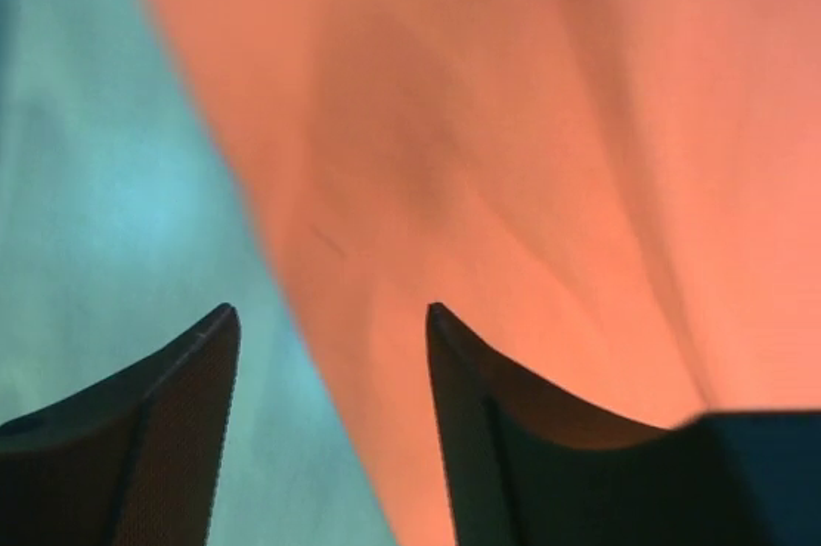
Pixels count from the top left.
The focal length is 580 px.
how far is the orange cloth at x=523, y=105 in front of gripper along the direction its pointing
[mm] Reply in plain English.
Approximately 75 millimeters.

Does reaching the orange cloth mean moving the hand left or right? Reply in plain English.
Right!

